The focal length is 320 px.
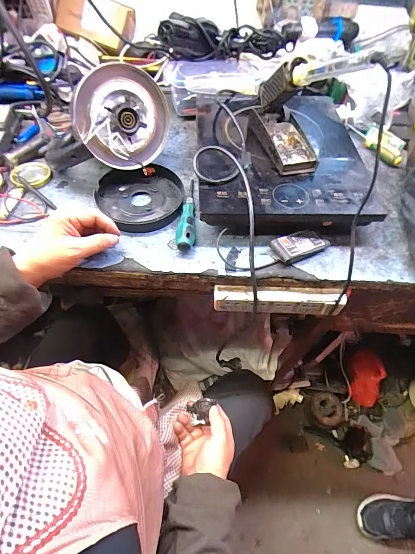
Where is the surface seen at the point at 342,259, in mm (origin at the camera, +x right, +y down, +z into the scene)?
(224, -29, 535)

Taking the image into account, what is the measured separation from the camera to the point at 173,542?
1.435 ft

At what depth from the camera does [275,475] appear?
107.3cm

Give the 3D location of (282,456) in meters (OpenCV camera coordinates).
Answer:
(0.259, 0.616, 1.111)

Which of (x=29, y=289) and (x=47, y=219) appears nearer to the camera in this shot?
(x=29, y=289)

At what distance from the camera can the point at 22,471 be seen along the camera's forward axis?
0.22 meters

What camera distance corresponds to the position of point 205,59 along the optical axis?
29.30 inches

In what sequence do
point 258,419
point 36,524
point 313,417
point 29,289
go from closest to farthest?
1. point 36,524
2. point 29,289
3. point 258,419
4. point 313,417

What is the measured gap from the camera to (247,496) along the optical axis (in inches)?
40.05

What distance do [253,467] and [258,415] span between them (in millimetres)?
545

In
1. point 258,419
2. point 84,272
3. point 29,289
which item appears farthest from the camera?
point 258,419

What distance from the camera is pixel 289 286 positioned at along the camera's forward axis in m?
0.52

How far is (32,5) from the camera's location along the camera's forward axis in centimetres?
74.7

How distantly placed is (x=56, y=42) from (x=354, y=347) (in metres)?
1.44

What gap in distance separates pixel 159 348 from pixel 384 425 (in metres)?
0.84

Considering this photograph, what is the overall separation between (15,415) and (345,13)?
114.8cm

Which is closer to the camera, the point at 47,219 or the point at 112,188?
the point at 47,219

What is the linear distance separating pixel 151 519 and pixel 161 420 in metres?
0.23

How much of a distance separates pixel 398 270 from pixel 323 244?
0.420 ft

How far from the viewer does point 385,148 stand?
691 millimetres

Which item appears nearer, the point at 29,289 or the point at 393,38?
the point at 29,289

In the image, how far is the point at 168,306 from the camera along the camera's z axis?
1049 mm

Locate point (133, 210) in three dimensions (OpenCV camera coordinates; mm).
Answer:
(-130, -116, 566)
